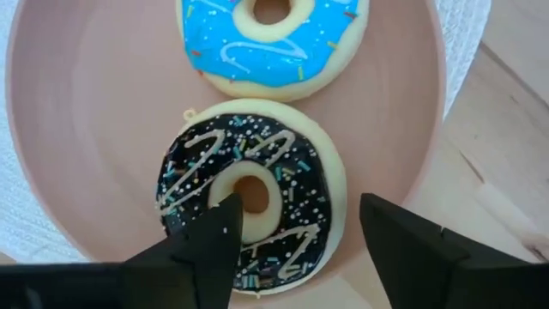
Between the spot at pixel (416, 245) and the spot at pixel (371, 166), the one closer to the camera is the spot at pixel (416, 245).
The Euclidean distance from the spot at pixel (101, 36) to the spot at pixel (120, 156) measures 6.2 cm.
The spot at pixel (175, 27) and the spot at pixel (416, 245) sit about 13.7 cm from each other.
The spot at pixel (101, 36) lies at roughly 14.2 cm from the camera.
Looking through the camera, the spot at pixel (120, 156) is about 14.5 cm away.
From the look of it, the spot at pixel (175, 27) is 13.6 cm from the camera.
